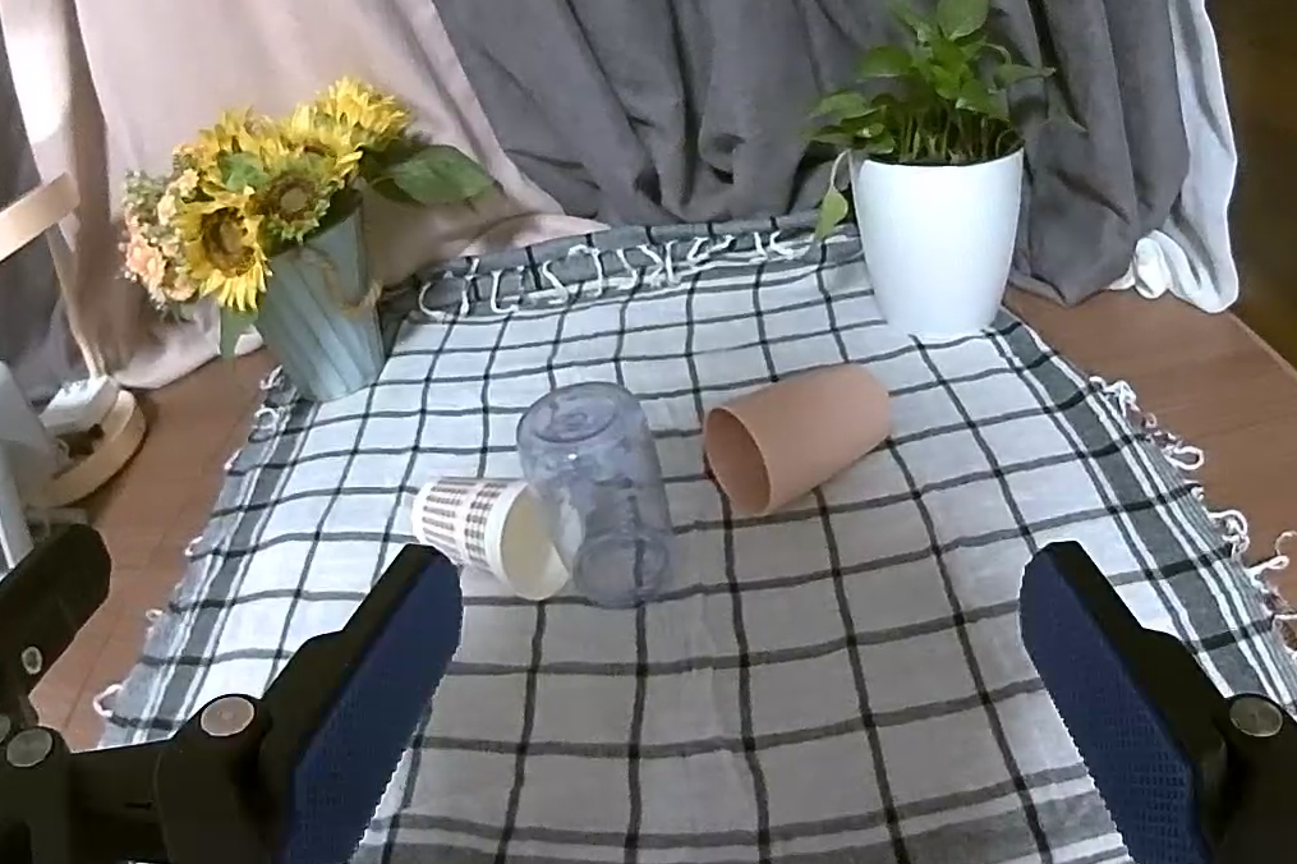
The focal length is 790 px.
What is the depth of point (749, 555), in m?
0.456
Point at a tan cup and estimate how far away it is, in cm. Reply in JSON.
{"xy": [794, 442], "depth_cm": 45.9}
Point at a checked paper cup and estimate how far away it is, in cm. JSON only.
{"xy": [490, 532], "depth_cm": 41.5}
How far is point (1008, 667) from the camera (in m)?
0.359
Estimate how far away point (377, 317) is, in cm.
69.9
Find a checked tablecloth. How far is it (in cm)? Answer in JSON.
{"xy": [730, 753], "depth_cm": 34.2}
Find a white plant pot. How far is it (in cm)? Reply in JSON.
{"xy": [941, 242], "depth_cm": 58.1}
